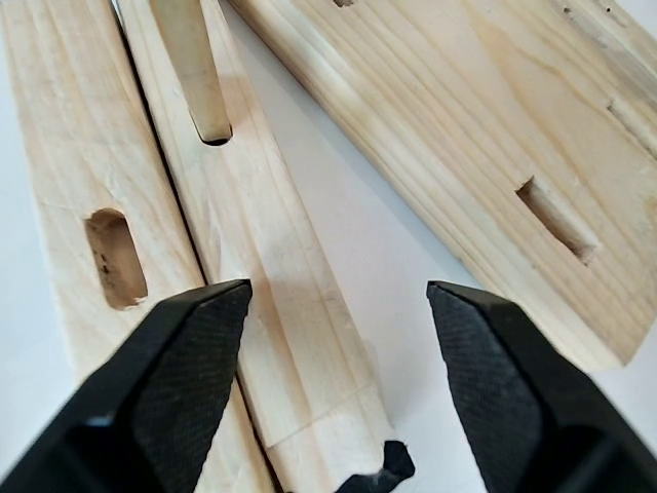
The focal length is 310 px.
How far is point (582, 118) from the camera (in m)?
0.143
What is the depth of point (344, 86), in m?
0.129
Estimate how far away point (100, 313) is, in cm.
9.2
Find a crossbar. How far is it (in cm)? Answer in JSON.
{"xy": [195, 72], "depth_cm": 8.8}
